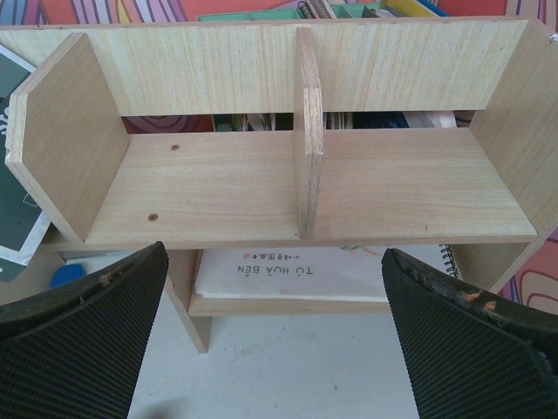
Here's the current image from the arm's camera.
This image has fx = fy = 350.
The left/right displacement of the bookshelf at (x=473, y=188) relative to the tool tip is 17.7 centimetres to the right.
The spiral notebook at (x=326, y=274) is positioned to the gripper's right.
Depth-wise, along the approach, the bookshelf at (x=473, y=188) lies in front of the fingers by 13.5 centimetres.
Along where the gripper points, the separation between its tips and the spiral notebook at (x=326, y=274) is 11.0 centimetres.
